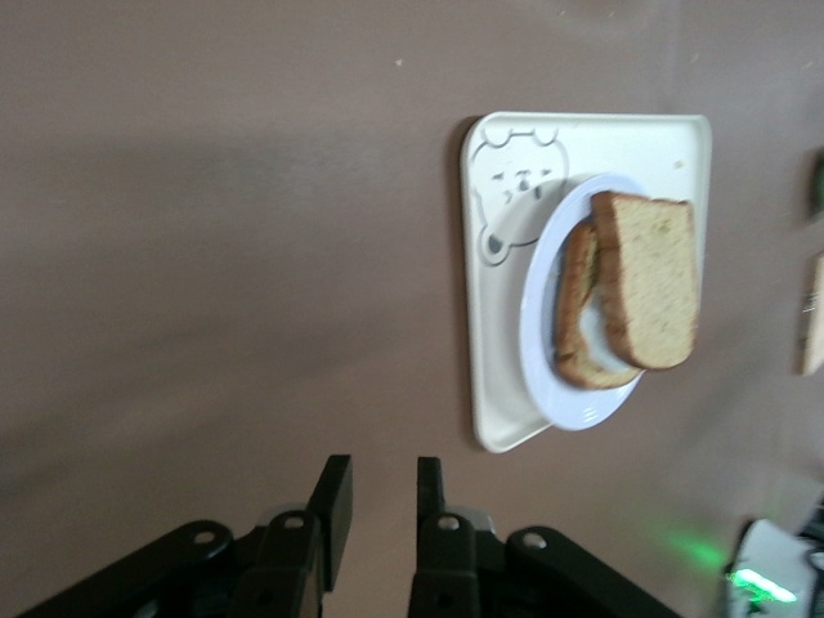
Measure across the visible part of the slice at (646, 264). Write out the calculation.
Real size: about 13.9 cm
Endpoints: (641, 198), (656, 368)
Apparent size = sqrt((656 - 641)^2 + (368 - 198)^2) = 171 px
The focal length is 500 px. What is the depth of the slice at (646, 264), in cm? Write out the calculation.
Depth = focal length * real size / apparent size = 500 * 13.9 / 171 = 40.6 cm
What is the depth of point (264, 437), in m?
0.29
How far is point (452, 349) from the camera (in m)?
0.38
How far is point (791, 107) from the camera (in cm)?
72.0
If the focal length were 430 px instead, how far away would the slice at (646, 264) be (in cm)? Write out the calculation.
Depth = focal length * real size / apparent size = 430 * 13.9 / 171 = 35.0 cm
